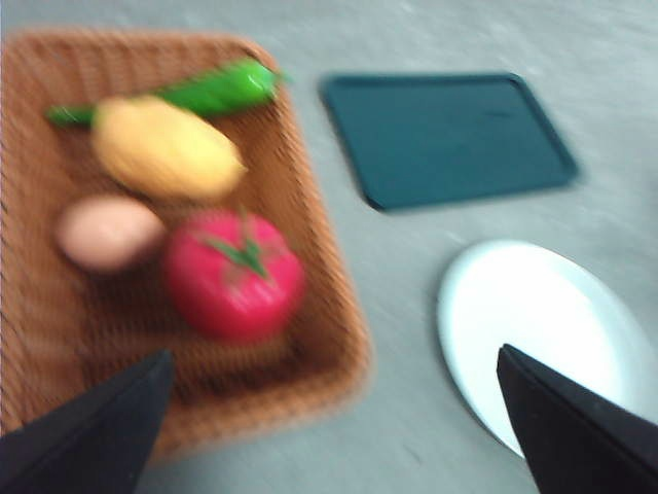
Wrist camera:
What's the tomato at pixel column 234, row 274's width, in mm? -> The real-world width of the tomato at pixel column 234, row 274 is close to 82 mm.
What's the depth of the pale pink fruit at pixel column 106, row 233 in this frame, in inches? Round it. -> From the viewpoint of this photo, the pale pink fruit at pixel column 106, row 233 is 12 in away.
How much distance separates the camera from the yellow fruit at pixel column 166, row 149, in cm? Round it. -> The camera is separated from the yellow fruit at pixel column 166, row 149 by 31 cm.
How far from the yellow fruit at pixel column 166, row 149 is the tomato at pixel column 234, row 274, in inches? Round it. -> The straight-line distance between the tomato at pixel column 234, row 274 and the yellow fruit at pixel column 166, row 149 is 4 in.
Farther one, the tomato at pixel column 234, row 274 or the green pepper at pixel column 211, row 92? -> Between the tomato at pixel column 234, row 274 and the green pepper at pixel column 211, row 92, the one lying at greater depth is the green pepper.
